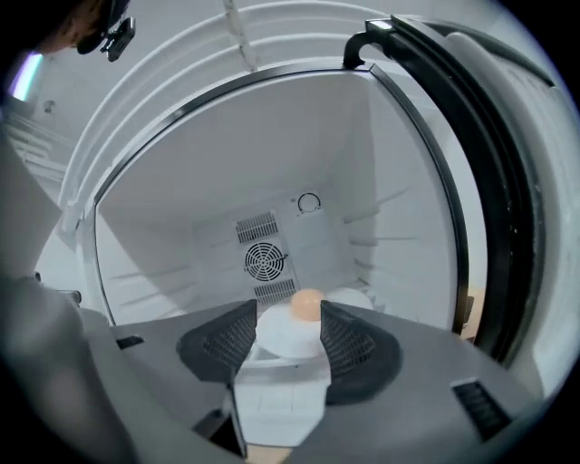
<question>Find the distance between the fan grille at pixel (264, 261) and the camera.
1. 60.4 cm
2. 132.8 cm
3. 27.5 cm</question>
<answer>3</answer>
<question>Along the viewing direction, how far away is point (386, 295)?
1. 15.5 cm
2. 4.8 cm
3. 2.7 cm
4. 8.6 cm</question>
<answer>1</answer>
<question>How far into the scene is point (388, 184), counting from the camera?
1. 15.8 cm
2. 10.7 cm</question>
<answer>2</answer>
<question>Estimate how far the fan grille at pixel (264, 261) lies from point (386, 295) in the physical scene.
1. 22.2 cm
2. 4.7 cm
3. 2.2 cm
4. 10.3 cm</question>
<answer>1</answer>
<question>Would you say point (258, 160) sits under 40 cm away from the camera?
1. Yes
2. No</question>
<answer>1</answer>
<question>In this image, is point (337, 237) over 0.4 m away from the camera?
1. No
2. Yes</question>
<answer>1</answer>
